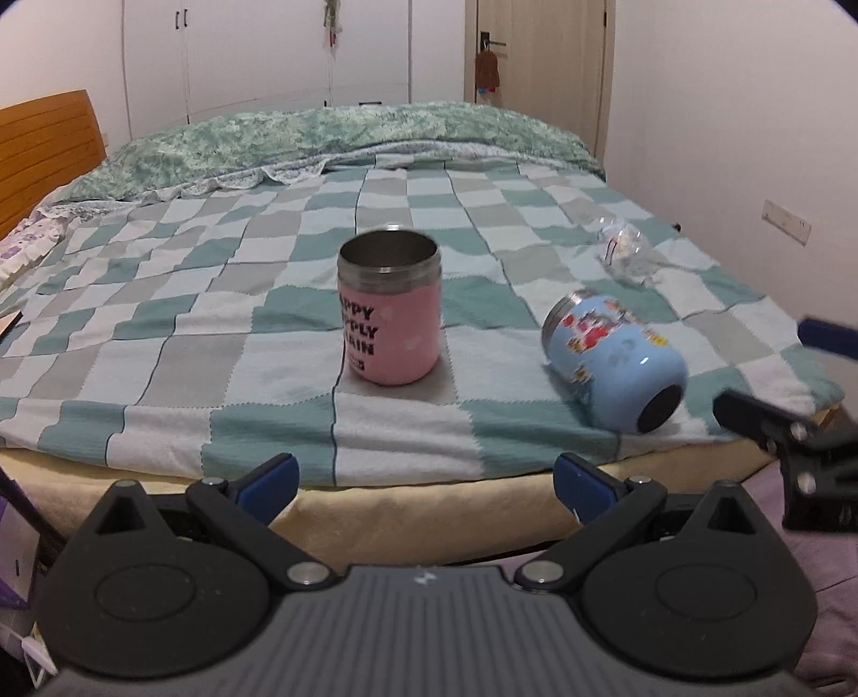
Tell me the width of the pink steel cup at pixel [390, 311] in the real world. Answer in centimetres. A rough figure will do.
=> 8 cm
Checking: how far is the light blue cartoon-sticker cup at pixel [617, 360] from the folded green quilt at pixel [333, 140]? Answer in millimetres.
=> 983 mm
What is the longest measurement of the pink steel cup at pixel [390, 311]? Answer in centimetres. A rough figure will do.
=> 13 cm
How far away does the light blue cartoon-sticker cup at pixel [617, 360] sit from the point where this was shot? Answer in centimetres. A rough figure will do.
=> 25 cm
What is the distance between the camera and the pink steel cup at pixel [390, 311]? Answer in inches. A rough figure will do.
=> 11 in
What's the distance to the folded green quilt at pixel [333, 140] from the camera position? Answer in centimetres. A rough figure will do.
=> 94 cm
